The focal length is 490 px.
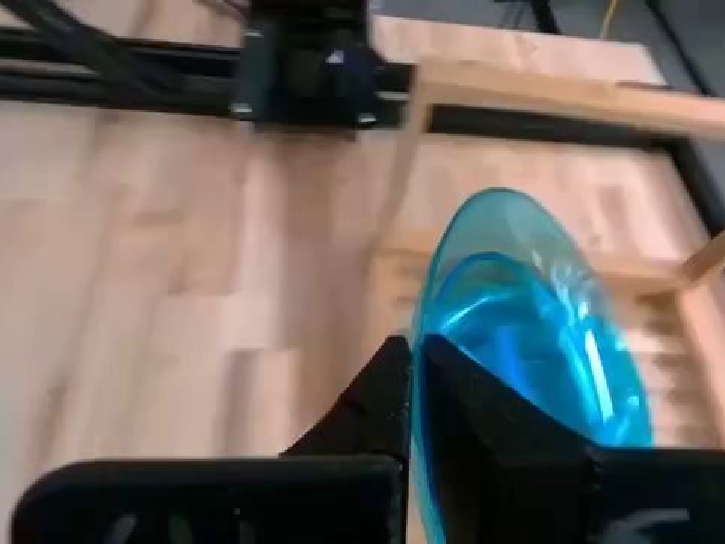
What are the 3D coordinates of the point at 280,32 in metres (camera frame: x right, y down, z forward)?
(-0.066, -0.193, 0.395)

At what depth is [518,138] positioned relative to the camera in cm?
46.8

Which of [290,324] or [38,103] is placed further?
[38,103]

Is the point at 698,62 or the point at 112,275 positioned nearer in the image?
the point at 112,275

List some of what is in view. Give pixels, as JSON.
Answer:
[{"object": "cyan-blue plate", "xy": [527, 324]}]

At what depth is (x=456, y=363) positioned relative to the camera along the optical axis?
0.288 feet

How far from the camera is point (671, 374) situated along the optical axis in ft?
1.143

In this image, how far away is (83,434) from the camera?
0.926 ft

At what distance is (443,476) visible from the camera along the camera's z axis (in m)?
0.082

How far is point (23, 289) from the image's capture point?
0.325 m

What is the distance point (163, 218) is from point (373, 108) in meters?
0.201

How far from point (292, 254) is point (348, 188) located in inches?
3.20

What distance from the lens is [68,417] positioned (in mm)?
286

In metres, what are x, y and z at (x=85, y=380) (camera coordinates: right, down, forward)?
(-0.169, 0.066, 0.298)

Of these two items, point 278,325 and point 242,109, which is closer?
point 278,325

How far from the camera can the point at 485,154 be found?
452 mm

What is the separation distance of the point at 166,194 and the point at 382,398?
1.158ft

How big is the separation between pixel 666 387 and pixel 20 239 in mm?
468
